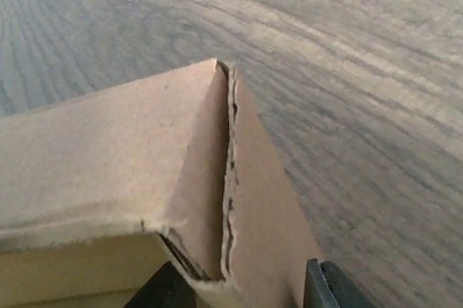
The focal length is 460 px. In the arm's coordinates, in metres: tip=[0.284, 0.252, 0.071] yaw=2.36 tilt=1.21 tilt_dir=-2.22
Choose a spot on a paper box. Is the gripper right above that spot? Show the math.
Paper box: at (86, 191)
Where the gripper would land: (248, 288)
Gap right in the picture: about -0.015 m
Gap up in the picture: about 0.004 m
Picture right, in the arm's axes = (cos(yaw), sin(yaw)) = (cos(2.36), sin(2.36)) = (-0.710, 0.704)
Picture up, in the arm's axes = (-sin(yaw), cos(yaw)) = (-0.704, -0.710)
Move = gap right * picture right + gap up * picture up = -0.015 * (-0.710, 0.704) + 0.004 * (-0.704, -0.710) = (0.008, -0.013) m
New position = tip + move = (0.284, 0.252) + (0.008, -0.013) = (0.292, 0.239) m
Length of the move = sqrt(0.008^2 + (-0.013)^2) = 0.015 m
Lined up (within 0.02 m)? 0.015 < 0.02, so yes
